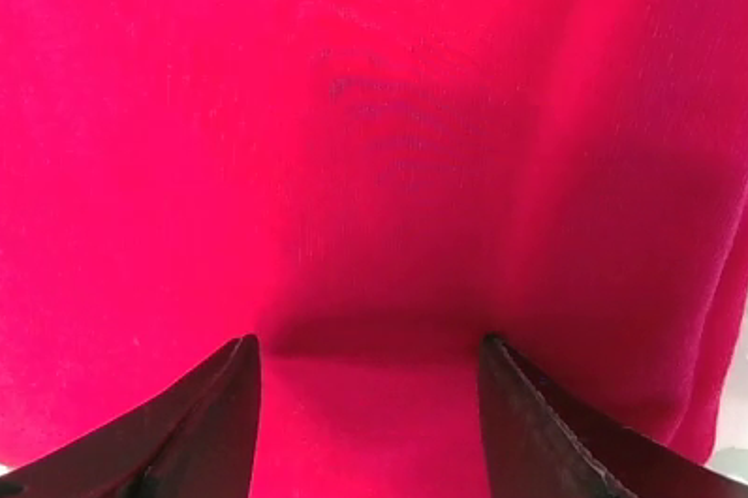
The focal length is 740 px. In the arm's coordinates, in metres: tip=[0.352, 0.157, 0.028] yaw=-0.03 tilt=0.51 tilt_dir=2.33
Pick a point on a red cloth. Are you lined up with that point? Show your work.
Red cloth: at (369, 87)
Where the gripper would land: (367, 356)
Error right in the picture ≈ 0.001 m
Error up in the picture ≈ 0.055 m
Picture right, in the arm's axes = (cos(yaw), sin(yaw)) = (cos(-0.03), sin(-0.03)) = (1.000, -0.030)
Picture up, in the arm's axes = (-sin(yaw), cos(yaw)) = (0.030, 1.000)
Move = error right × picture right + error up × picture up = 0.001 × (1.000, -0.030) + 0.055 × (0.030, 1.000) = (0.003, 0.055) m
Goal = tip + move = (0.352, 0.157) + (0.003, 0.055) = (0.355, 0.212) m
Distance to move = √(0.003² + 0.055²) = 0.055 m
Lined up (within 0.02 m)? 0.055 ≥ 0.02, so no
